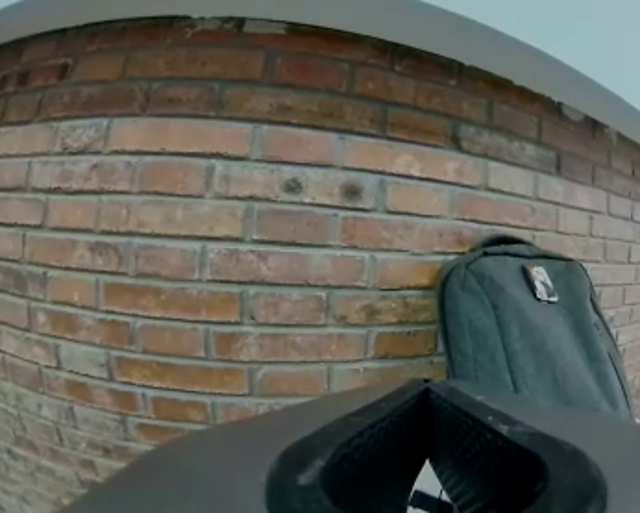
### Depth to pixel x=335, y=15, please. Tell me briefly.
From where the picture was taken, pixel x=335, y=15 is about 30.5 cm away.

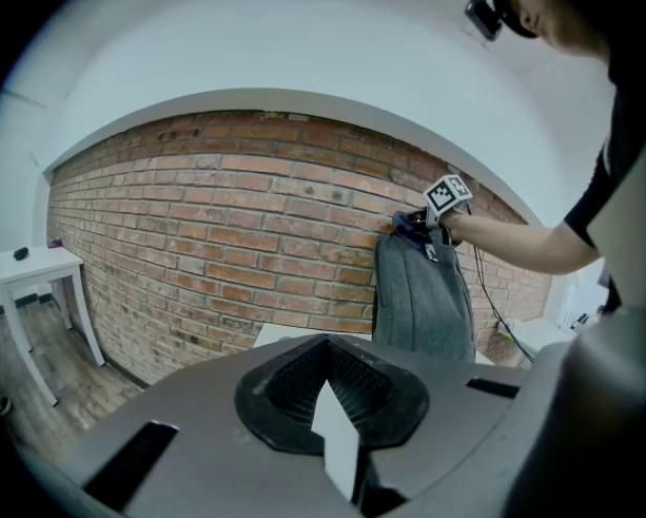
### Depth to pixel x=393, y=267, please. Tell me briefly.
From where the picture was taken, pixel x=393, y=267 is about 35.3 cm away.

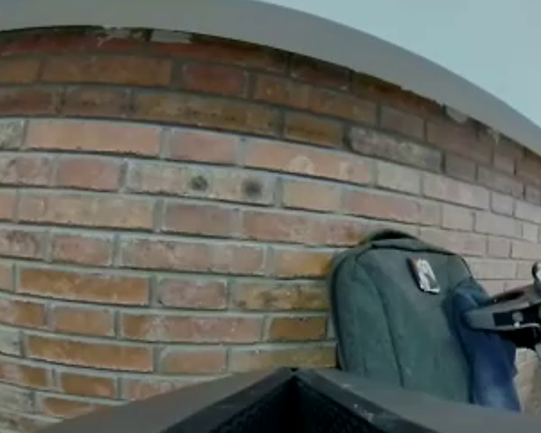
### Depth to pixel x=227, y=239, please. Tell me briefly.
From where the picture was taken, pixel x=227, y=239 is about 42.8 cm away.

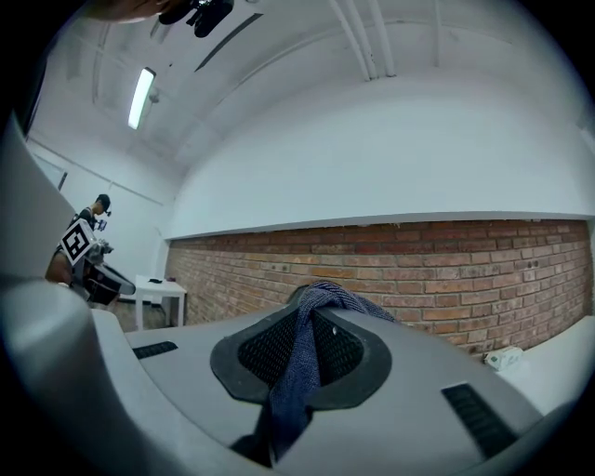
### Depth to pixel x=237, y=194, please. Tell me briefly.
From where the picture was taken, pixel x=237, y=194 is about 102.9 cm away.

